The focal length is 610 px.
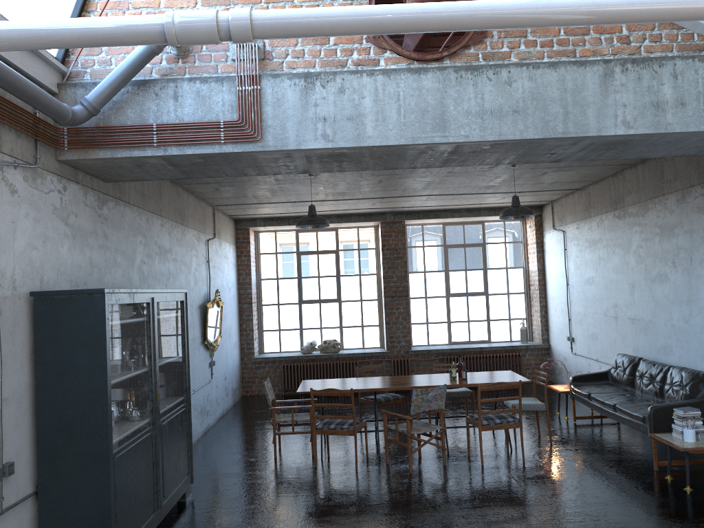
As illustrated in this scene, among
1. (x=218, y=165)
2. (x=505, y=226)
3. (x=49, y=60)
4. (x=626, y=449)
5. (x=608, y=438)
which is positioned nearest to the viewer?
(x=49, y=60)

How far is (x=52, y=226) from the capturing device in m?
5.11

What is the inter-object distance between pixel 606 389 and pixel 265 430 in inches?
207

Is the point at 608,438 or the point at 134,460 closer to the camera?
the point at 134,460

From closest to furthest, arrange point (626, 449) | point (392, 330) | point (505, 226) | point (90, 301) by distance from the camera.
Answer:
point (90, 301), point (626, 449), point (392, 330), point (505, 226)

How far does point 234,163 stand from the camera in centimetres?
567

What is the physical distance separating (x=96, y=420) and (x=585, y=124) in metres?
4.65

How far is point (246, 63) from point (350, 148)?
1.15 metres

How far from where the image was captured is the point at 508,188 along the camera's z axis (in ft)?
35.9

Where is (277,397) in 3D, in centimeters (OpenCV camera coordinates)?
(-159, 284, 1296)

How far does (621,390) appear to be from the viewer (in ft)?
28.7

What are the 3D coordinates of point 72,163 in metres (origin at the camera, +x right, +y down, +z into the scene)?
(-2.47, -0.89, 5.39)

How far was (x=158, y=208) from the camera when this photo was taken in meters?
8.02

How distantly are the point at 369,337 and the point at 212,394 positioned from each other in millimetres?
4649

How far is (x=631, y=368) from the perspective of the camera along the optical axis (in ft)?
28.7

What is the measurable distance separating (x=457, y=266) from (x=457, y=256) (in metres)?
0.23

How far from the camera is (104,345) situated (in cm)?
462

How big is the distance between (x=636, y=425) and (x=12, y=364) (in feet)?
21.9

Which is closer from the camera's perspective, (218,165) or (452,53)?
(452,53)

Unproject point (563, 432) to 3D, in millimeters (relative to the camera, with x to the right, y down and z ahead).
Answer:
(3058, 2441, 8819)

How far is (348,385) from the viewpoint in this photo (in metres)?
8.39

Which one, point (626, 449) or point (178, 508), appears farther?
point (626, 449)

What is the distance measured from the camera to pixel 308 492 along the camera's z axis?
22.0ft
